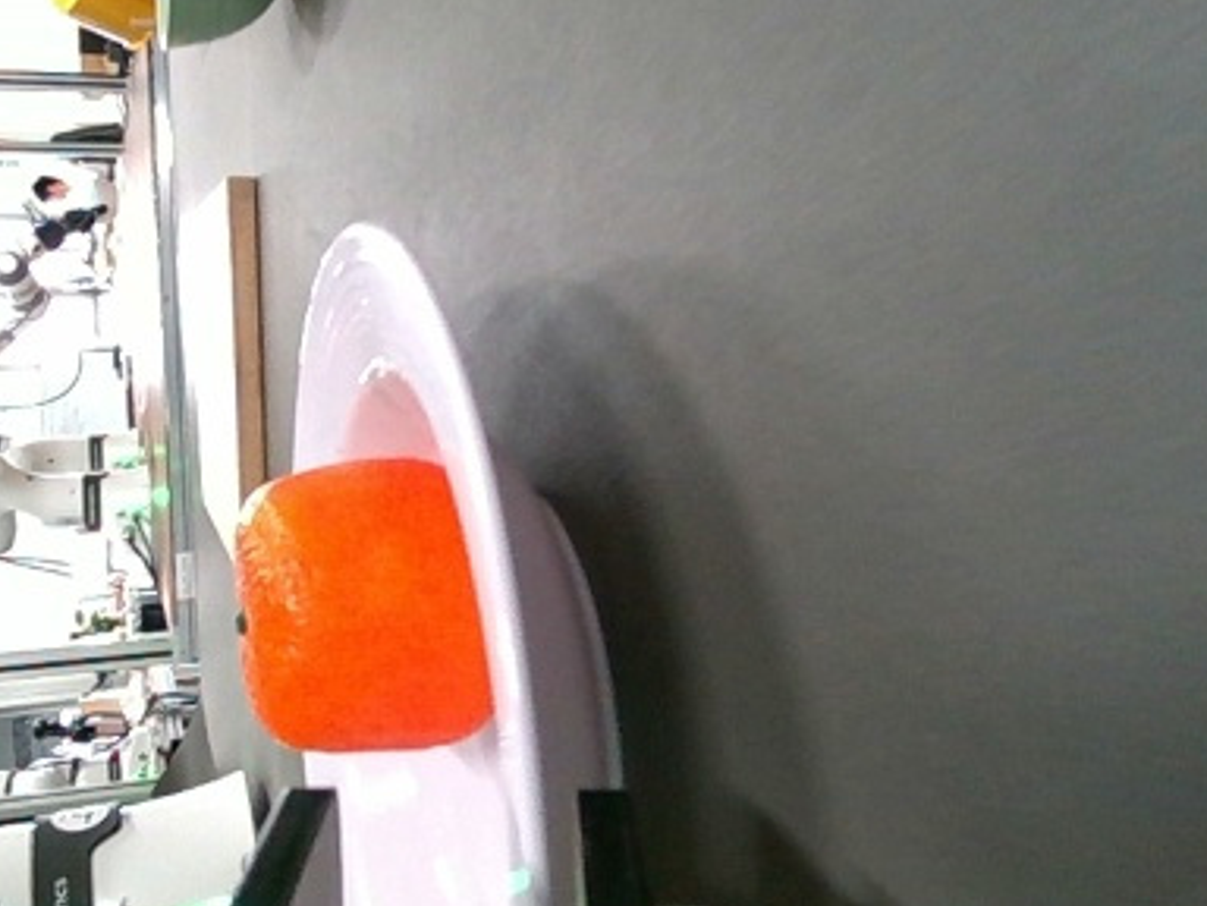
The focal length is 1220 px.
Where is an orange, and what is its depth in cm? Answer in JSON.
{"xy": [359, 624], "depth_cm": 21.6}
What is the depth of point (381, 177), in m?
0.384
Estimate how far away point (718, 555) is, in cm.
18.3
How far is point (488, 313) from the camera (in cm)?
28.2
